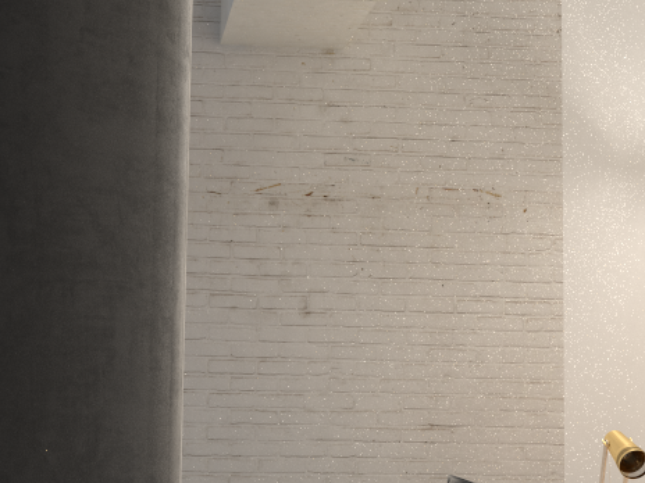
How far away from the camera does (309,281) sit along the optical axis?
5.80 metres

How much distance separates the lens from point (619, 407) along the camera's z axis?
19.6 feet

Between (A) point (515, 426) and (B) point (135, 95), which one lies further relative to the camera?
(A) point (515, 426)

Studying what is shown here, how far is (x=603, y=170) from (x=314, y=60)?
150 centimetres

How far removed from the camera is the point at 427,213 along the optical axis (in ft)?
19.4

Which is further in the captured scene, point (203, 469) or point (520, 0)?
point (520, 0)

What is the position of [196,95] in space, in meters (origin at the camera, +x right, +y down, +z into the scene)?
(-0.59, -0.69, 5.80)

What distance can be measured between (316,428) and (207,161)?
1.34 meters

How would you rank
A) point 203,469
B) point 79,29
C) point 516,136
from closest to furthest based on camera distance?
point 79,29, point 203,469, point 516,136

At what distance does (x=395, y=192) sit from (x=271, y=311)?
82 centimetres

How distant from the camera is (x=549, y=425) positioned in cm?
592

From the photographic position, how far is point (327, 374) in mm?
5768

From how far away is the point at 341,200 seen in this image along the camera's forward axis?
5.86 m

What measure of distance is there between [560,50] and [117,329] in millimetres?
5146

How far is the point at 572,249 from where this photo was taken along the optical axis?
602 cm

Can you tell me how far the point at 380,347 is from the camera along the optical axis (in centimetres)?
582

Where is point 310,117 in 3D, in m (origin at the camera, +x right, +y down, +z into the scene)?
(-0.06, -0.59, 5.88)

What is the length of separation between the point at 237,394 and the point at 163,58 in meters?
4.44

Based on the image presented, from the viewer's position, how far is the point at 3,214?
1.19m

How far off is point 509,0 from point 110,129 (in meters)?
5.07

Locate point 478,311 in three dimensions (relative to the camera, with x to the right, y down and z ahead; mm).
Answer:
(736, 333, 5914)

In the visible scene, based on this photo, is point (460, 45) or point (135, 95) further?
point (460, 45)

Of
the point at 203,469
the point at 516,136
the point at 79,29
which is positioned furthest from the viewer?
the point at 516,136
